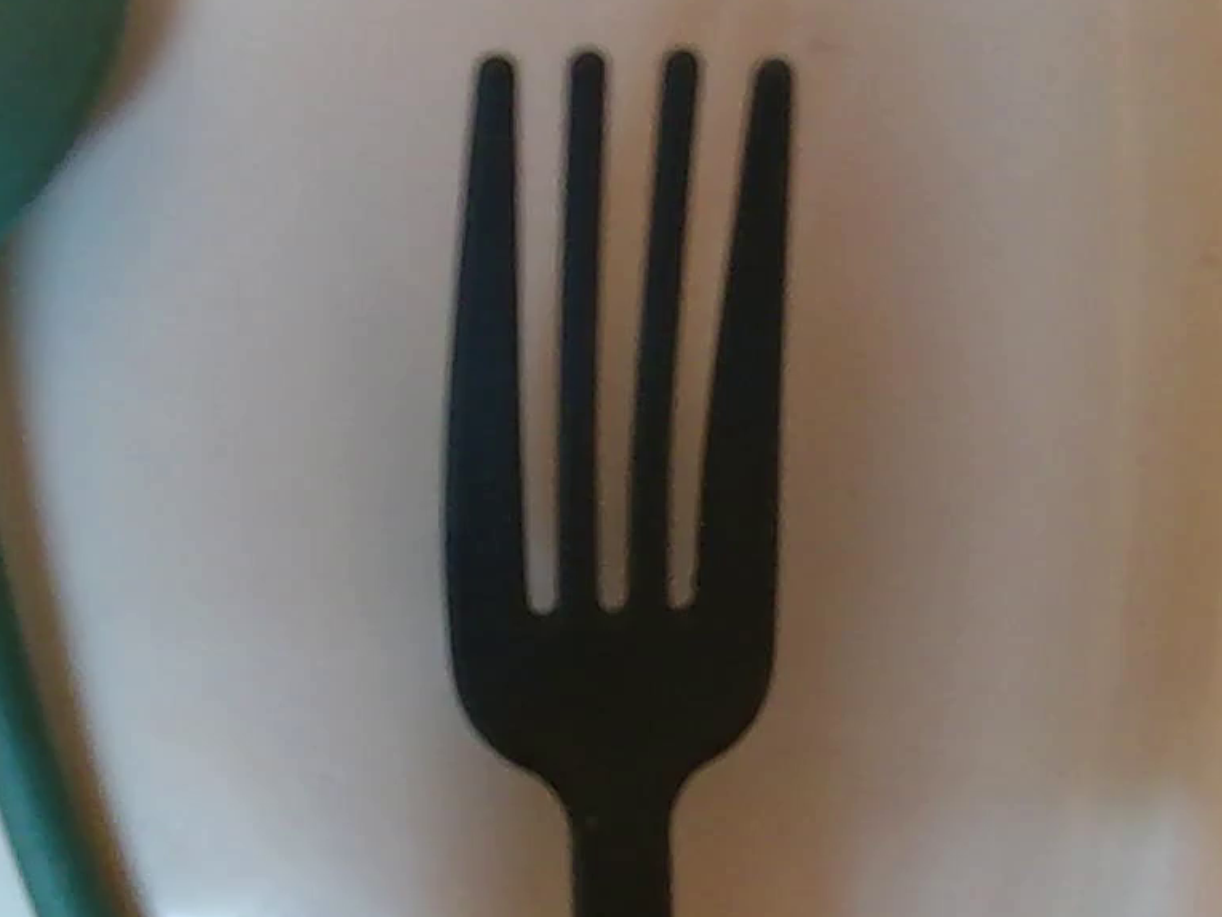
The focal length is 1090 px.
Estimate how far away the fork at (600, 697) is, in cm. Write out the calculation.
Physical size ~ 2.2 cm
Opposite edges: (457, 693), (761, 703)
Apparent size = sqrt((761 - 457)**2 + (703 - 693)**2) = 304 px
Distance from the camera = focal length * physical size / apparent size = 1090 * 2.2 / 304 = 7.9 cm
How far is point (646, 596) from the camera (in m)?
0.079
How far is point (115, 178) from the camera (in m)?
0.075
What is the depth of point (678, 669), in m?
0.079
